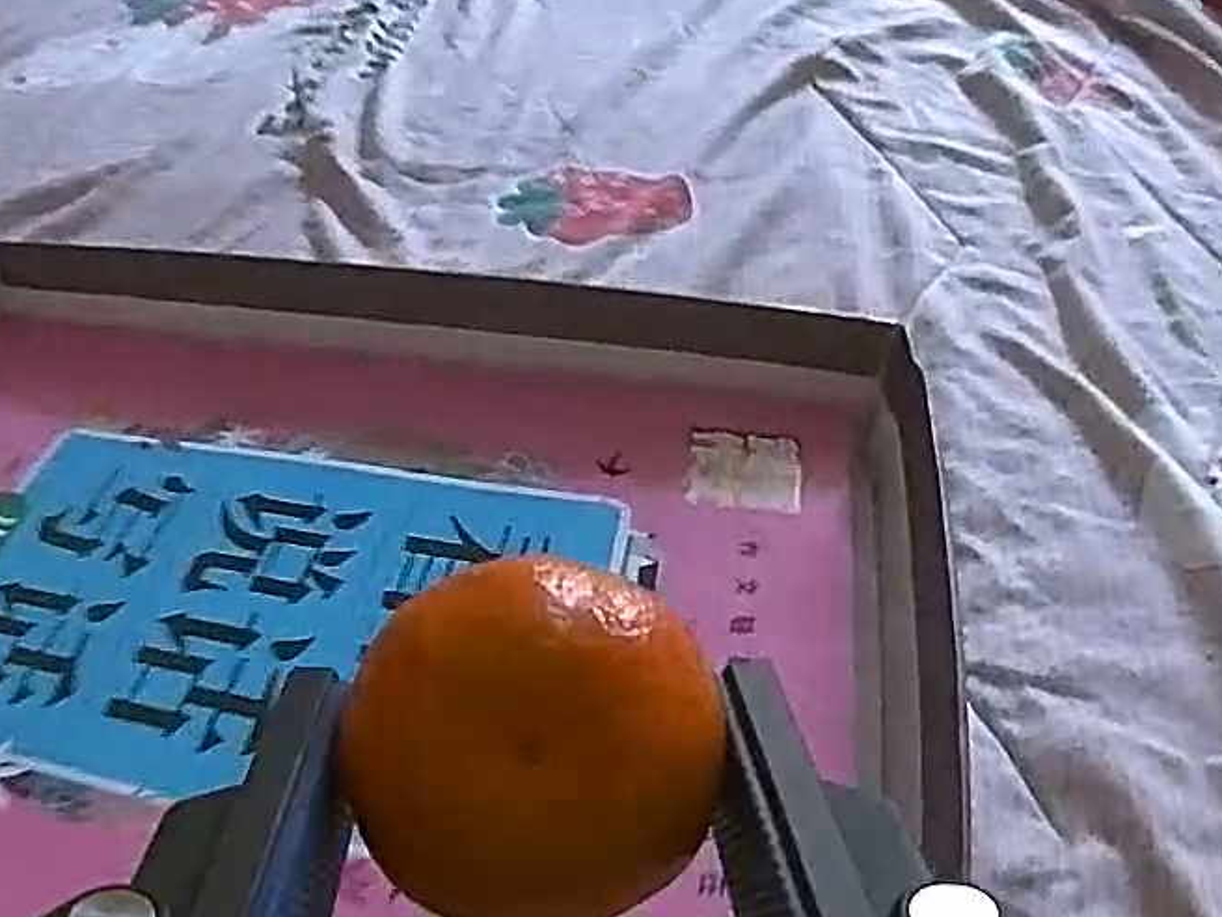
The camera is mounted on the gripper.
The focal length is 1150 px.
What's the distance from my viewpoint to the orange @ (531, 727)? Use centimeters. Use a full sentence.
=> Relative to the camera, the orange @ (531, 727) sits at a depth of 9.8 centimeters.
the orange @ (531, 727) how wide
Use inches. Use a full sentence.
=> To fit around the orange @ (531, 727), the fingers should spread 1.4 inches.
